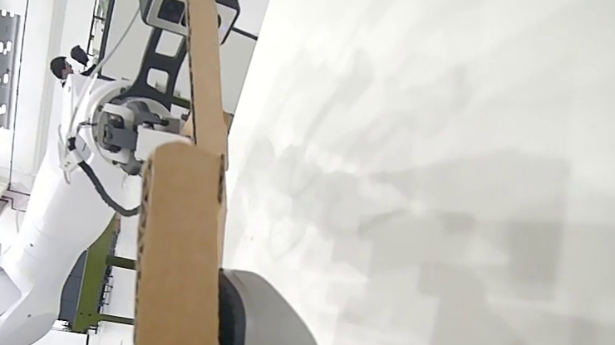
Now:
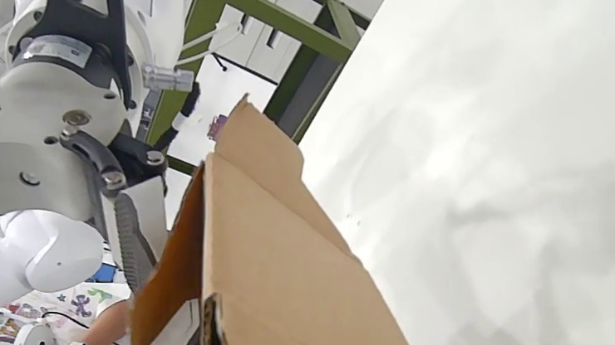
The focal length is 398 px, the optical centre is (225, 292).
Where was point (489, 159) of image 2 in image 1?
[308, 156]
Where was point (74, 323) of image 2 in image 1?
out of view
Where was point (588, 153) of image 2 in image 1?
[348, 130]
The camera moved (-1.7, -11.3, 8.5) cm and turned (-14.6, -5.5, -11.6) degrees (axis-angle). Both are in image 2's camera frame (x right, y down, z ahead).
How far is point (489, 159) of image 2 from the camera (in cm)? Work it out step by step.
Match in image 1: (308, 156)
Lens distortion: too large to triangulate
Depth ≈ 23.6 cm
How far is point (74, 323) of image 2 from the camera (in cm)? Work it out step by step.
Match in image 1: out of view, so can't triangulate
Depth ≈ 91.6 cm
